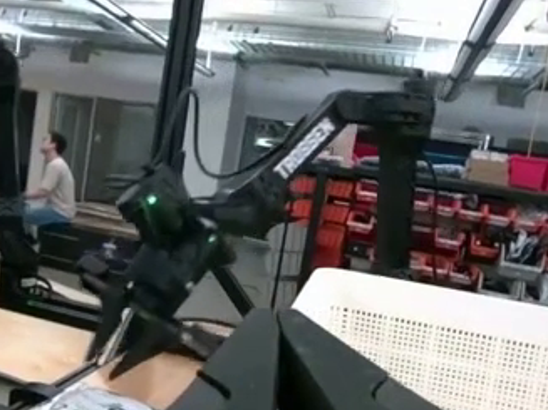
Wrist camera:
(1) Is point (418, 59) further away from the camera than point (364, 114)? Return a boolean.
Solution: true
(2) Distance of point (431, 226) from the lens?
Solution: 2.15 metres
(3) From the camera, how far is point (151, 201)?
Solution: 0.60 metres
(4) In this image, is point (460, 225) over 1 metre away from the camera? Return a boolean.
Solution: true
